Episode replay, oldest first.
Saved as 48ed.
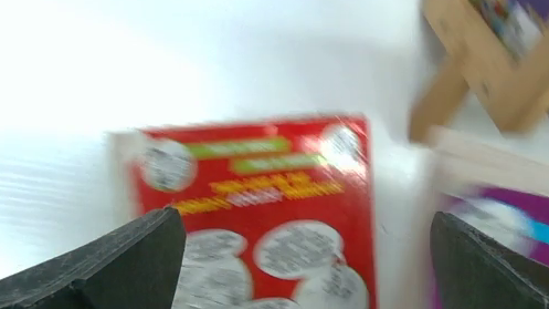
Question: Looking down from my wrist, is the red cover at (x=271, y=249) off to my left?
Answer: yes

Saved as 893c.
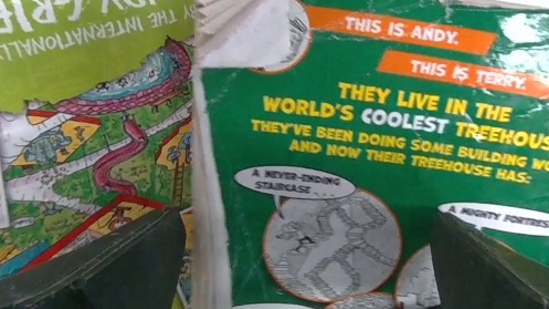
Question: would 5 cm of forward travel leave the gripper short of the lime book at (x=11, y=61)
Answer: no

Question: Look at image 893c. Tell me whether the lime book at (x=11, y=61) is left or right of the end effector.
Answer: left

